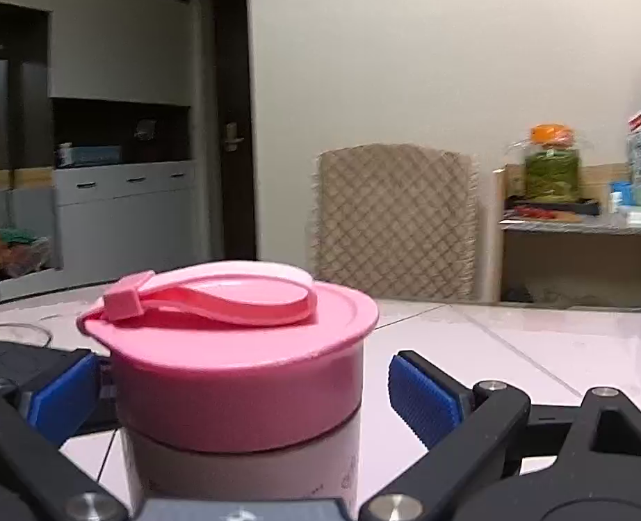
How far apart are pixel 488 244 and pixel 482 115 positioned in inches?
13.10

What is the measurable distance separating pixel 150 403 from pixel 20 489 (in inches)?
3.13

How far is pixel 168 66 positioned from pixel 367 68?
76.23 inches

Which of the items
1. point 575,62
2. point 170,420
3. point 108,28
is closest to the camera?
point 170,420

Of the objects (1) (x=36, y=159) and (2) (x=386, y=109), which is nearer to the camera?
(2) (x=386, y=109)

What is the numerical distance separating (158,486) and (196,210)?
3200 mm

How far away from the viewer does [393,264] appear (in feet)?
4.23

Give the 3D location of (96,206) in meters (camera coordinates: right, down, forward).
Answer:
(-1.131, -0.268, 2.455)

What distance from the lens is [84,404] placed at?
4.73 inches

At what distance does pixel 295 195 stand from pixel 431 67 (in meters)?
0.55

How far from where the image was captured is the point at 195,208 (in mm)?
3231

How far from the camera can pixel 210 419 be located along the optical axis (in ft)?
0.44

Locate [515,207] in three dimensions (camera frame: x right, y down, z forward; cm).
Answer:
(43.1, -11.0, 108.3)

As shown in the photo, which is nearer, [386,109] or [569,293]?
[569,293]

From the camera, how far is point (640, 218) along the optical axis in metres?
0.92

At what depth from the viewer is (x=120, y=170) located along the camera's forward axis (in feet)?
8.57

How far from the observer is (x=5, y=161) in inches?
87.17

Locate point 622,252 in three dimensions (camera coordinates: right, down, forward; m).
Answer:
(0.755, -0.010, 1.132)

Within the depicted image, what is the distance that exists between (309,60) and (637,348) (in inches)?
48.85

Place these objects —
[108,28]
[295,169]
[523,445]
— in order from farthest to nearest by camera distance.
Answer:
[108,28]
[295,169]
[523,445]

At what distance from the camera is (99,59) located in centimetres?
237.5

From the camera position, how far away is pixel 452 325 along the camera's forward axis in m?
0.57

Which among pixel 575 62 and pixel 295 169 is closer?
pixel 575 62
